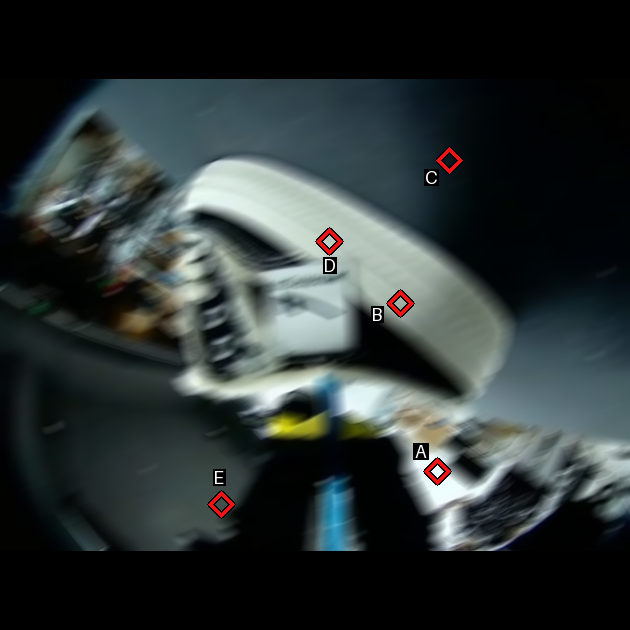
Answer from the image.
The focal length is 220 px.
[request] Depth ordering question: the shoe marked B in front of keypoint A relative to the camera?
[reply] Yes.
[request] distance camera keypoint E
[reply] 2.18 meters.
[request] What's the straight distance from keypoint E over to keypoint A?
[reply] 3.25 meters.
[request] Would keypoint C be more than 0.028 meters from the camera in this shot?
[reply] Yes.
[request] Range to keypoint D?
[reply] 0.09 meters.
